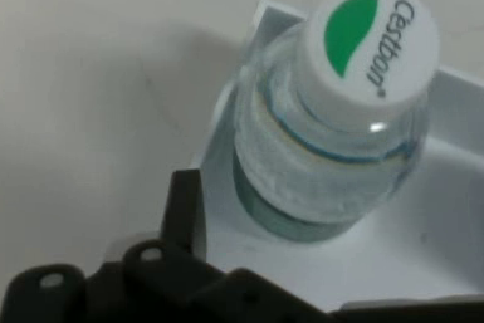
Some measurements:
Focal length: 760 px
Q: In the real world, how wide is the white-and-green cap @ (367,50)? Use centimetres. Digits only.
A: 3.5
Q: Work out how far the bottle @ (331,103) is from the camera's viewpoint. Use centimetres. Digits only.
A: 17.2
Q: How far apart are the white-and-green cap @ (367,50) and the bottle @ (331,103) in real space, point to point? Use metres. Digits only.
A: 0.015
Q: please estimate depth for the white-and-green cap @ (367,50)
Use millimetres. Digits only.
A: 168
